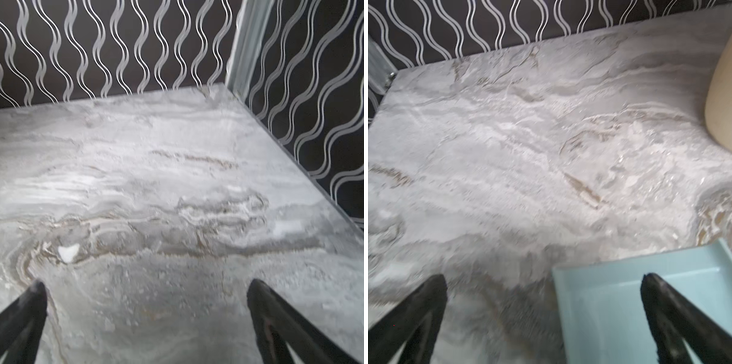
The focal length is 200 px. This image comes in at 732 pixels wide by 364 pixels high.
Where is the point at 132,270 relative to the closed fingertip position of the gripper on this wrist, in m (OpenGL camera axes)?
(-0.030, -0.029, -0.094)

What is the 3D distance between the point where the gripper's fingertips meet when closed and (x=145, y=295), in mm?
95

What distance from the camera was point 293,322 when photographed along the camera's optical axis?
0.08 metres

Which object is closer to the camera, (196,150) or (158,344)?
(158,344)

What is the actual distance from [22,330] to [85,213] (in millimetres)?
163

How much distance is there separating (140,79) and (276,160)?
0.31 metres

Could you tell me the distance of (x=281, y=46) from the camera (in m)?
0.38

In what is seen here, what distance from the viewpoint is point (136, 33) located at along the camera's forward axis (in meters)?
0.38

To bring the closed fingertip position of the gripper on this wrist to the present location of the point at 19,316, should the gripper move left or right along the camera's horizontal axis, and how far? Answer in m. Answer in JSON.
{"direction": "left", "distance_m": 0.042}

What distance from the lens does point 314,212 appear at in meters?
0.25

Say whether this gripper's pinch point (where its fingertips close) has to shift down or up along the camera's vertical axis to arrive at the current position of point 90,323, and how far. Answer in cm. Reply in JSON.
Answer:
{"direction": "down", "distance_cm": 5.9}

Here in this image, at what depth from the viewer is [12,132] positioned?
0.30 meters

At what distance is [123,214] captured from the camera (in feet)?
0.74

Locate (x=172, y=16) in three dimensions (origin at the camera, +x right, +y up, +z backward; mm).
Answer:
(-21, 291, -376)

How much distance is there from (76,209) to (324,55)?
377 mm

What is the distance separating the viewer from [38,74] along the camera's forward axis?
363 millimetres

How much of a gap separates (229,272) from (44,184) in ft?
0.78

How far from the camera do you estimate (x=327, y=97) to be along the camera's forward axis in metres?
0.32

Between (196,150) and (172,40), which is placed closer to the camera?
(196,150)

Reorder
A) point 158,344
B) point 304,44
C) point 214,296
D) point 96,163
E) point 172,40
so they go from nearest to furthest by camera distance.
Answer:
1. point 158,344
2. point 214,296
3. point 96,163
4. point 304,44
5. point 172,40

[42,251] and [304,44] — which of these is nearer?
[42,251]

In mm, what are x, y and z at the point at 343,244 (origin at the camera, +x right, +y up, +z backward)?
(154, -57, -230)

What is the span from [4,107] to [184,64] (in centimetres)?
39.9

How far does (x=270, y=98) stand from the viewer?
42.6 centimetres

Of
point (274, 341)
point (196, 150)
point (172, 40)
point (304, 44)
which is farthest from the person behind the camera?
point (172, 40)

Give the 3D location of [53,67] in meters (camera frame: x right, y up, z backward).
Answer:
(-0.257, 0.213, -0.365)

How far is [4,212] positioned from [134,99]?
0.943 ft
